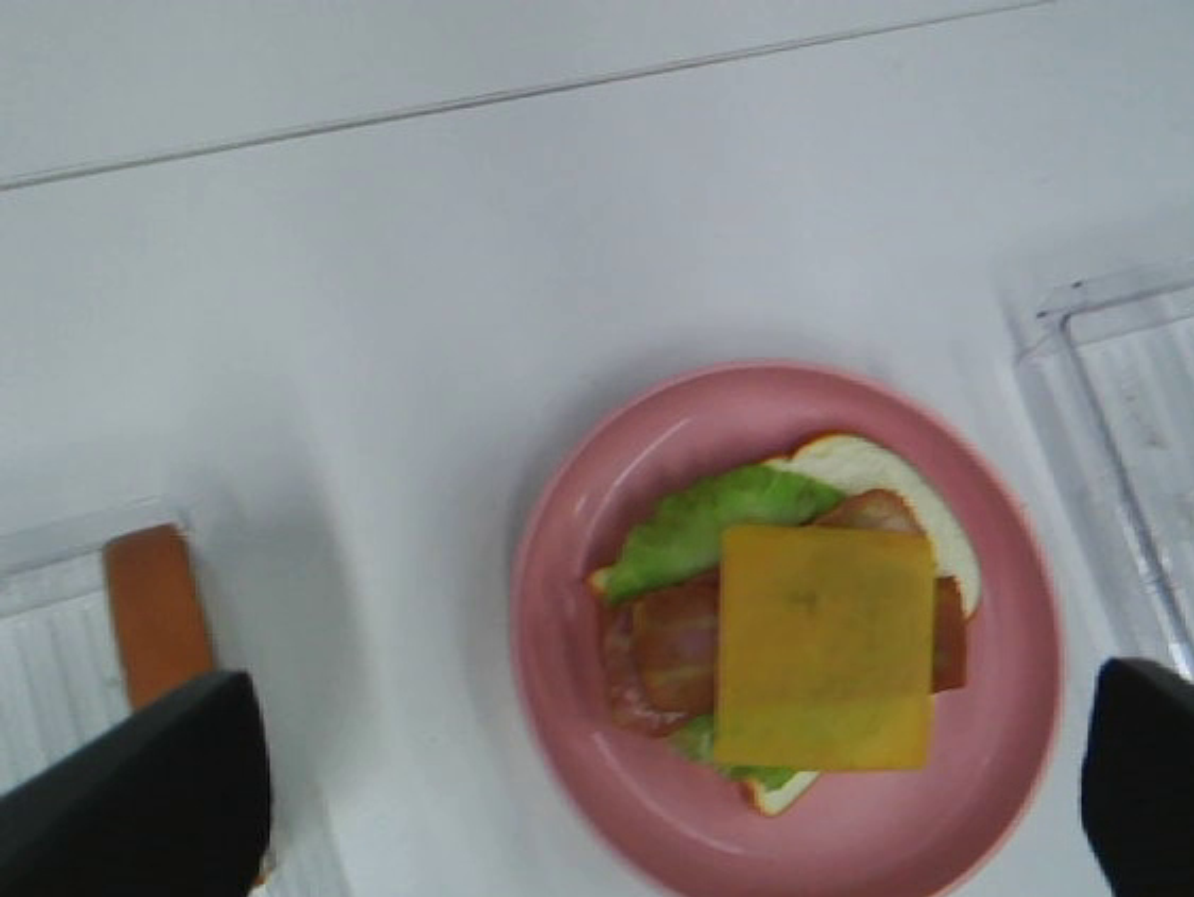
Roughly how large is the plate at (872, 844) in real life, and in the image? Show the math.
Physical size ≈ 20.9 cm
Opposite edges: (628, 403), (949, 886)
Size in pixels = √((949 - 628)² + (886 - 403)²) = 580 px
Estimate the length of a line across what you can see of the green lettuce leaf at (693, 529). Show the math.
Physical size ≈ 8.4 cm
Opposite edges: (605, 572), (804, 476)
Size in pixels = √((804 - 605)² + (572 - 476)²) = 221 px
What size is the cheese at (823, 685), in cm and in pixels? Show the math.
Physical size ≈ 8.5 cm
Opposite edges: (820, 770), (830, 530)
Size in pixels = √((830 - 820)² + (770 - 530)²) = 240 px
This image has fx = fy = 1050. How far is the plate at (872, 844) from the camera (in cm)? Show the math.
Depth = focal length · physical size / size in pixels = 1050 · 20.9 / 580 = 37.8 cm
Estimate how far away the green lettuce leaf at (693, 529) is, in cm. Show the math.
Depth = focal length · physical size / size in pixels = 1050 · 8.4 / 221 = 39.9 cm
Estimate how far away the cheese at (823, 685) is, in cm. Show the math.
Depth = focal length · physical size / size in pixels = 1050 · 8.5 / 240 = 37.2 cm
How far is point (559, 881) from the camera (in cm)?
38.3
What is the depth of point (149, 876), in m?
0.10
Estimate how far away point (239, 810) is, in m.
0.11
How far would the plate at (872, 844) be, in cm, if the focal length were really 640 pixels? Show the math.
Depth = focal length · physical size / size in pixels = 640 · 20.9 / 580 = 23.1 cm
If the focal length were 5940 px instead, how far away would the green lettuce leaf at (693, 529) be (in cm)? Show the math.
Depth = focal length · physical size / size in pixels = 5940 · 8.4 / 221 = 225.8 cm
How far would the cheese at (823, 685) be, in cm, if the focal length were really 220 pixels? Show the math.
Depth = focal length · physical size / size in pixels = 220 · 8.5 / 240 = 7.8 cm
